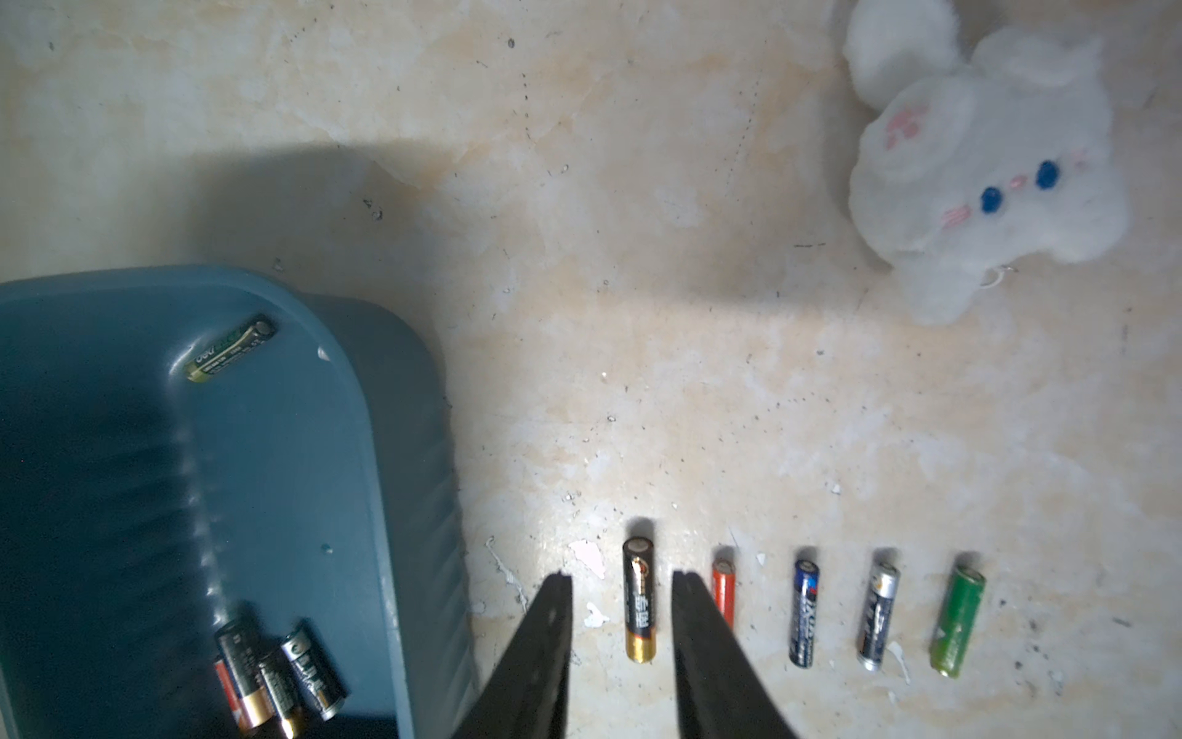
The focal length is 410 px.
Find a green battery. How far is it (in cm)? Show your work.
Pixel: (966, 589)
Edges: (941, 673), (972, 569)
Apparent size = sqrt((972 - 941)**2 + (673 - 569)**2) = 109 px
Real size ~ 4.5 cm
Distance from the camera = focal length * real size / apparent size = 410 * 4.5 / 109 = 16.9 cm
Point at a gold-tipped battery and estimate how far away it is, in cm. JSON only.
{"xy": [638, 547], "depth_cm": 18.1}
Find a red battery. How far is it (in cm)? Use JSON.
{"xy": [724, 571], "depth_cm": 17.9}
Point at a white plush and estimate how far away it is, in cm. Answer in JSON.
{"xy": [1003, 119], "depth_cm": 12.0}
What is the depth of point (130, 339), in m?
0.171
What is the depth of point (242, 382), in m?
0.195
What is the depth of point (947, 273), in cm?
13.5
